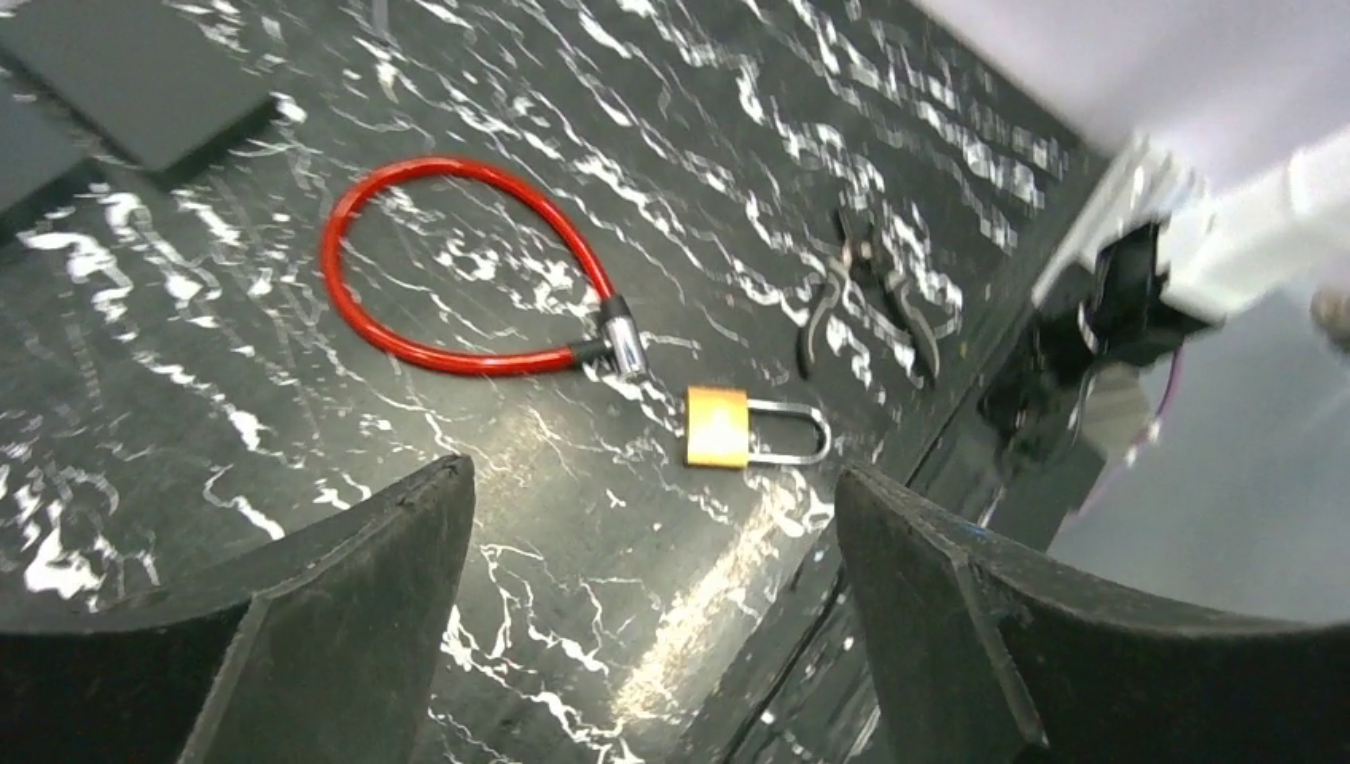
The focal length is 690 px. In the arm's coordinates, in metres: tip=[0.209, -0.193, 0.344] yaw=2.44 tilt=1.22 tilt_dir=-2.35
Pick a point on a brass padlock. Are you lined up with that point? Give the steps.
Brass padlock: pixel (718, 406)
Going straight down, the gripper lands at: (545, 575)
Offset right in the picture ≈ 0.117 m
Offset up in the picture ≈ 0.121 m
Picture right, in the arm's axes = (cos(yaw), sin(yaw)) = (cos(2.44), sin(2.44)) = (-0.764, 0.645)
Picture up, in the arm's axes = (-sin(yaw), cos(yaw)) = (-0.645, -0.764)
Move = offset right × picture right + offset up × picture up = 0.117 × (-0.764, 0.645) + 0.121 × (-0.645, -0.764) = (-0.167, -0.017) m
Goal = tip + move = (0.209, -0.193) + (-0.167, -0.017) = (0.042, -0.210) m
Distance to move = √((-0.167)² + (-0.017)²) = 0.168 m
Lined up (within 0.02 m)? 0.168 ≥ 0.02, so no
